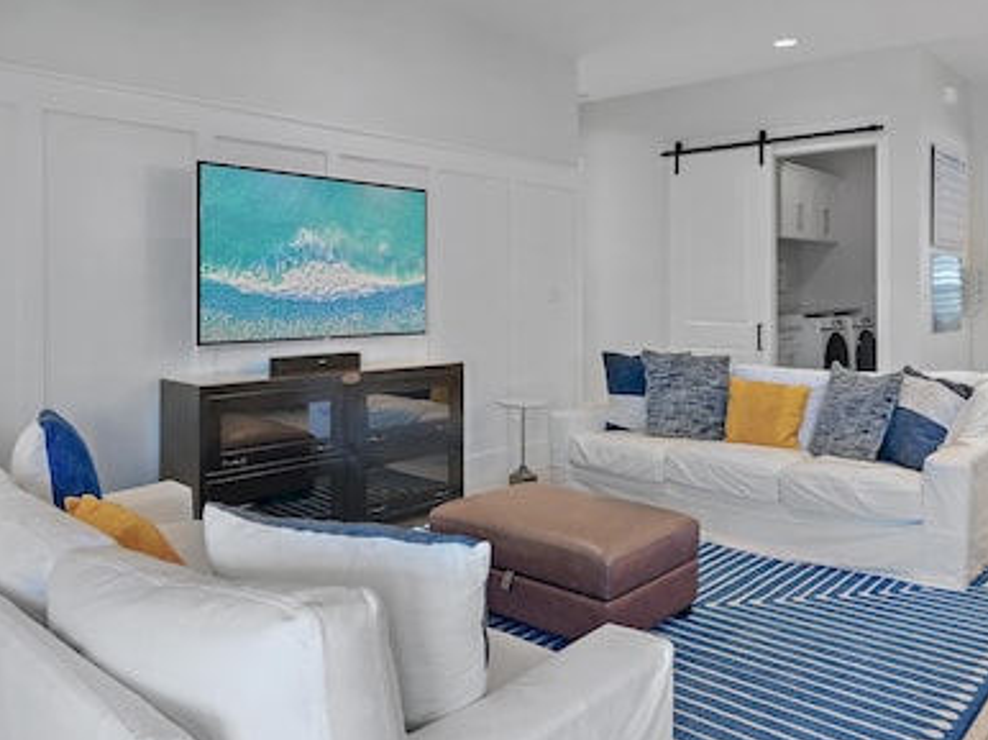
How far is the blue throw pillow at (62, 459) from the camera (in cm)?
239.5
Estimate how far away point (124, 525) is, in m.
1.91
